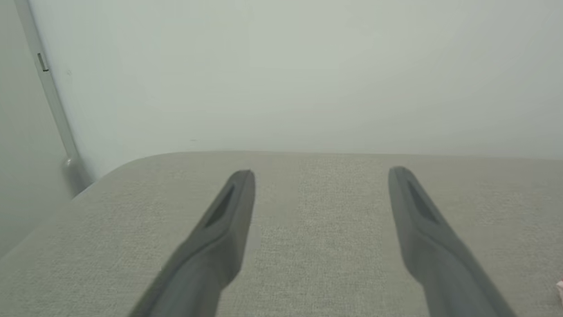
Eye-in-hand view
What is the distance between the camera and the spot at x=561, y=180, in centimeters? 39.0 cm.
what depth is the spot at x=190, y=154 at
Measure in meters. 0.566 m.
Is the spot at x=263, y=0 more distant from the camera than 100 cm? No.
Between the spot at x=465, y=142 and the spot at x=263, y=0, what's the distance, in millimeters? 480 mm.
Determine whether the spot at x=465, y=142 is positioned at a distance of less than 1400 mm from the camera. Yes.
